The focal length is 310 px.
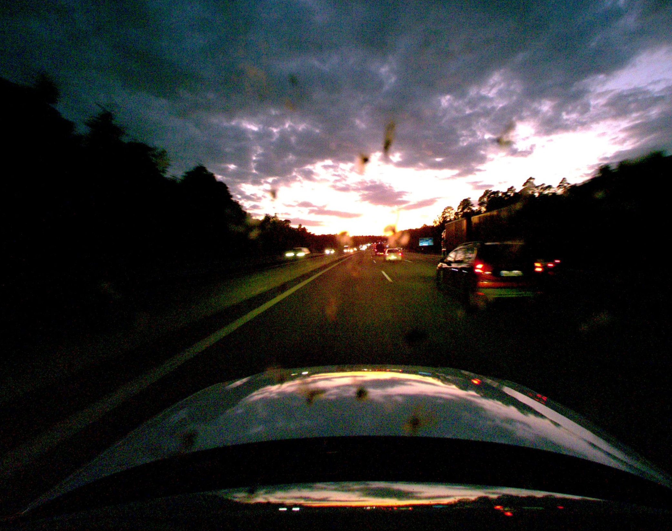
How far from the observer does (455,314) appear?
7098mm

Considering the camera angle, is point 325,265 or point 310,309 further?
point 325,265

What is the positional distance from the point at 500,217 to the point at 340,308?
1579 cm

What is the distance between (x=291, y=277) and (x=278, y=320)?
29.1 ft

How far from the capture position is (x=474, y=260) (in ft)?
25.0

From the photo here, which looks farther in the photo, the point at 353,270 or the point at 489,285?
the point at 353,270

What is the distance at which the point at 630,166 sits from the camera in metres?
42.7

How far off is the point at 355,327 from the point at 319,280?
9.31 metres

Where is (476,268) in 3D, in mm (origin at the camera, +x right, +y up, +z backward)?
(3388, -71, -7364)

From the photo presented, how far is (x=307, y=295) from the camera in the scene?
34.6 ft

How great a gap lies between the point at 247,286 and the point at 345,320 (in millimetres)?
4699

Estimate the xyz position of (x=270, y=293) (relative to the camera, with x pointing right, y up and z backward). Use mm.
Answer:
(-2307, -956, -11276)

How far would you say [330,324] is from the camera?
648cm

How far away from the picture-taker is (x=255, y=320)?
7.02 meters

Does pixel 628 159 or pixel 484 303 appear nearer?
pixel 484 303

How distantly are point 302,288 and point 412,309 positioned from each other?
19.0 ft

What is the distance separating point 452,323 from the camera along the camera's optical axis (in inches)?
246

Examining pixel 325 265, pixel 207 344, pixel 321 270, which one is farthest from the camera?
pixel 325 265

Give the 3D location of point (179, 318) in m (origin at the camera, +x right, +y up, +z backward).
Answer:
(-3.09, -1.02, -6.52)

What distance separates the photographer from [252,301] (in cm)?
958

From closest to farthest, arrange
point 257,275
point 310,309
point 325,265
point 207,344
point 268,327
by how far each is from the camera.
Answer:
point 207,344, point 268,327, point 310,309, point 257,275, point 325,265

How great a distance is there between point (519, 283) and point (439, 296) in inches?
148

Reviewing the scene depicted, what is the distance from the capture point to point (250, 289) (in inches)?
413
